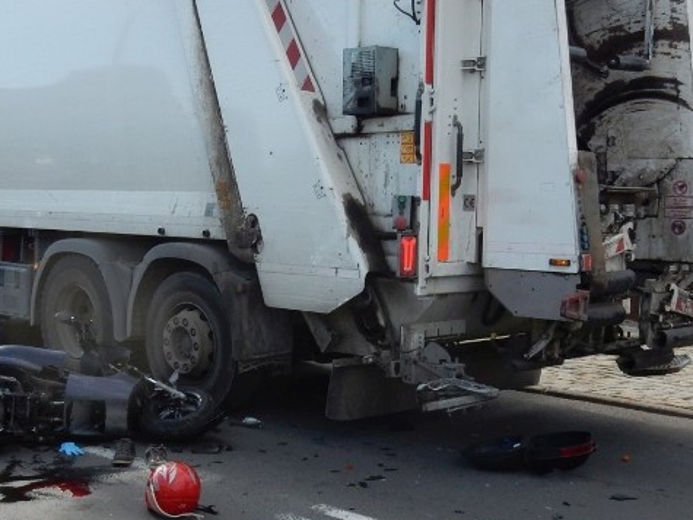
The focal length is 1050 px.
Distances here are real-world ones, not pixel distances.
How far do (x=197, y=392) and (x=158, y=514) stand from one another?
5.28 feet

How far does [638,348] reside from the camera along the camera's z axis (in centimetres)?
682

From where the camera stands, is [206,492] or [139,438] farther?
[139,438]

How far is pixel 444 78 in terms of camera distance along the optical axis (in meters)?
5.81

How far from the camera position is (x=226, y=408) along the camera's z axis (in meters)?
6.99

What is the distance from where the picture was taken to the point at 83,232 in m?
8.06

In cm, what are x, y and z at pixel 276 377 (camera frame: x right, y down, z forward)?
(-53, 88, 791)

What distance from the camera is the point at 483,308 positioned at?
6.41 meters

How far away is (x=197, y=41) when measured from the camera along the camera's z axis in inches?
269

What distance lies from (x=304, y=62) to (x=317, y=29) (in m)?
0.21

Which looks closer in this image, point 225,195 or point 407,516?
point 407,516

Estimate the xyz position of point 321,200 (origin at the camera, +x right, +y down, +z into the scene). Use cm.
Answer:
(-15, -35, 613)

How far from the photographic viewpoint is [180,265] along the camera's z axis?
23.5 ft

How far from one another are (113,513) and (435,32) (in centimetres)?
304

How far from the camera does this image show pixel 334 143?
20.4ft

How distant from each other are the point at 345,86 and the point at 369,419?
2.47m

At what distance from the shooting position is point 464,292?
6182 mm

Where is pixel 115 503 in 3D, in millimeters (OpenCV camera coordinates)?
(-1155, 1215, 5237)

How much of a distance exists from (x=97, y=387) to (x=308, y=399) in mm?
2095

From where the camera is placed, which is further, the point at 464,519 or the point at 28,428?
the point at 28,428

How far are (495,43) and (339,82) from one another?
0.95 m
